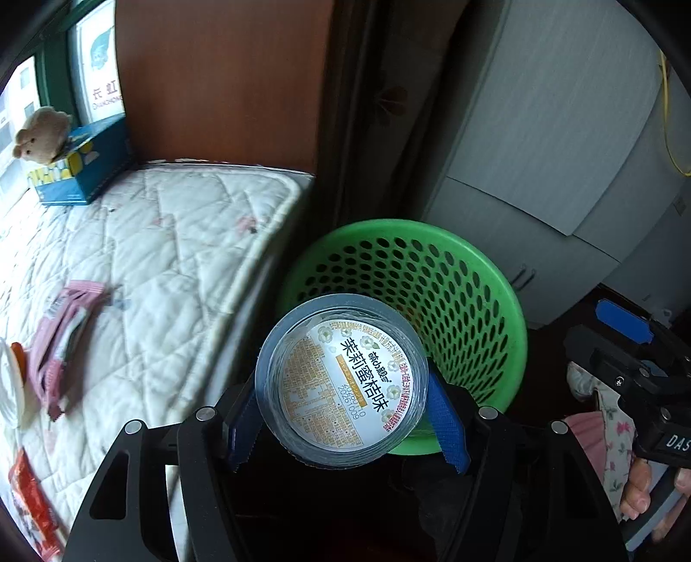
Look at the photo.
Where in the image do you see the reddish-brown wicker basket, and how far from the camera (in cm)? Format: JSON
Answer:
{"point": null, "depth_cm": null}
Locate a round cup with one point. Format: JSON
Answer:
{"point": [341, 381]}
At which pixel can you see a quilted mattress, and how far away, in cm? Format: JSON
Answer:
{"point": [173, 242], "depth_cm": 20.5}
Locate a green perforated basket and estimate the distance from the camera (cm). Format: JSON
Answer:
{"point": [467, 277], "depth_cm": 32.1}
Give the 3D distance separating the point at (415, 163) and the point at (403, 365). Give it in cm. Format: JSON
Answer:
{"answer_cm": 63.6}
